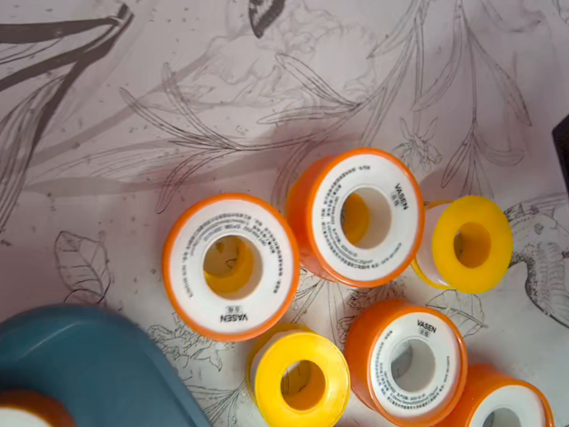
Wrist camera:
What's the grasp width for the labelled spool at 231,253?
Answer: The labelled spool at 231,253: about 6.9 cm.
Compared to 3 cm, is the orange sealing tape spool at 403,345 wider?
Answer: yes
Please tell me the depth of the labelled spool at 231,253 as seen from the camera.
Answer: 22.1 cm from the camera.
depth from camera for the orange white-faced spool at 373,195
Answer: Depth: 21.7 cm.
